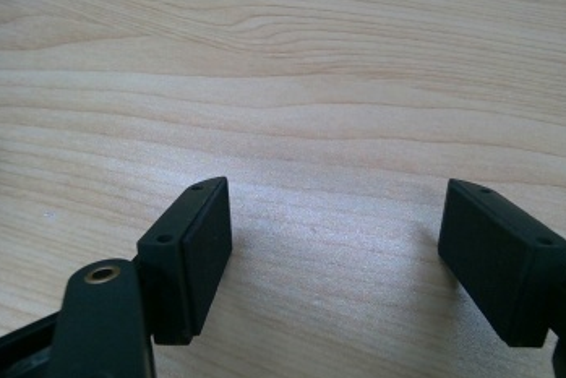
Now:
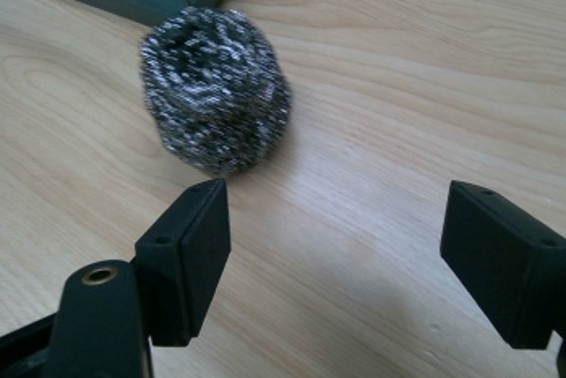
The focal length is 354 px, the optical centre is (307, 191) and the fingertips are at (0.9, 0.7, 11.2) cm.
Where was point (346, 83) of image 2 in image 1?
[57, 120]
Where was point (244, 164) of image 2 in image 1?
out of view
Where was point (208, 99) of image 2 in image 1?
out of view
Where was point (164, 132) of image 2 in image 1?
out of view
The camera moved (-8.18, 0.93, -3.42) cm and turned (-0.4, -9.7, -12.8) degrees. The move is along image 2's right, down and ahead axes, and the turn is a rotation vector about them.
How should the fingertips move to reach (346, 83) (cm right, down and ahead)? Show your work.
In image 1: (57, 120)
Lens distortion: small
Without the rotation = (57, 120) rotated by (0.4, 9.7, 12.8) degrees = (157, 81)
Disparity in x = 157 - 346 = -189 px
Pixels from centre = 157 - 307 = -150 px
Depth = (focal length * move right - pixels from centre * move ahead) / disparity = (354 * (-8.18) - (-150) * (-3.42)) / (-189) = (-2895.72 - 513) / (-189) = -3408.72 / (-189) = 18.0 cm
Right of the camera = (x - centre x) * depth / focal length = (346 - 307) * 18.0 / 354 = 2.0 cm
Down from the camera = (y - centre y) * depth / focal length = (83 - 191) * 18.0 / 354 = -5.5 cm
From the fingertips = (right, down, depth) - fingertips = (2.0, -5.5, 18.0) - (0.9, 0.7, 11.2) = (1.1, -6.2, 6.8) cm
Between the fingers? no
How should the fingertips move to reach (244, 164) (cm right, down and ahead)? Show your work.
In image 1: out of view, so can't triangulate
Depth by eye: about 14.3 cm
Right of the camera = (x - centre x) * depth / focal length = (244 - 307) * 14.3 / 354 = -2.5 cm
Down from the camera = (y - centre y) * depth / focal length = (164 - 191) * 14.3 / 354 = -1.1 cm
From the fingertips = (right, down, depth) - fingertips = (-2.5, -1.1, 14.3) - (0.9, 0.7, 11.2) = (-3.4, -1.8, 3.1) cm
Between the fingers? no
